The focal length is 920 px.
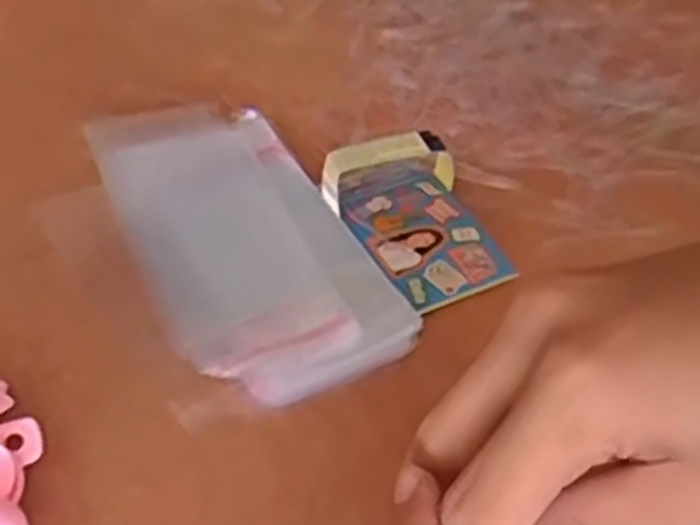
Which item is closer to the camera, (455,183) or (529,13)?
(455,183)

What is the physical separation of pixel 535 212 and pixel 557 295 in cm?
29.2

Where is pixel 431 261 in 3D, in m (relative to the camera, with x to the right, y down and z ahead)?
(0.043, -0.001, 0.474)

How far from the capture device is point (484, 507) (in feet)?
0.695

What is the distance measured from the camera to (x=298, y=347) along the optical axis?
432 mm

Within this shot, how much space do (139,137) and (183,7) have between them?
0.206m

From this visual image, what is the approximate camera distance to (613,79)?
0.598 meters

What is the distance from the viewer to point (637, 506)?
0.729 ft

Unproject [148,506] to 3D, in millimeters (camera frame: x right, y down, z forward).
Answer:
(-83, 101, 379)

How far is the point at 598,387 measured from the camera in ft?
0.655

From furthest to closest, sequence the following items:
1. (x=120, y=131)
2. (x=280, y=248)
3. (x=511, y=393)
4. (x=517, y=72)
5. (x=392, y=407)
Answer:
(x=517, y=72), (x=120, y=131), (x=280, y=248), (x=392, y=407), (x=511, y=393)

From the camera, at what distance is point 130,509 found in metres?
0.378

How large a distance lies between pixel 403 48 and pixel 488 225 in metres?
0.194

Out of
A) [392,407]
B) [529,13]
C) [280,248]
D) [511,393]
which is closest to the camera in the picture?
[511,393]

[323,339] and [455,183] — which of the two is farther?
[455,183]

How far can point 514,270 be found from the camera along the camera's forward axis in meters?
0.468

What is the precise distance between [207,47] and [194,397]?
1.087 ft

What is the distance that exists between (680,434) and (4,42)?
24.14 inches

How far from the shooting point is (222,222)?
0.505 metres

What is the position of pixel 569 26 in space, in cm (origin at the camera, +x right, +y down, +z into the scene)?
(15.7, -16.8, 65.4)

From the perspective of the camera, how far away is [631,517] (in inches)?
8.83

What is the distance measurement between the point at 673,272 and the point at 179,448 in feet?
0.792

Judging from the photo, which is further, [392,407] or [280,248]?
[280,248]
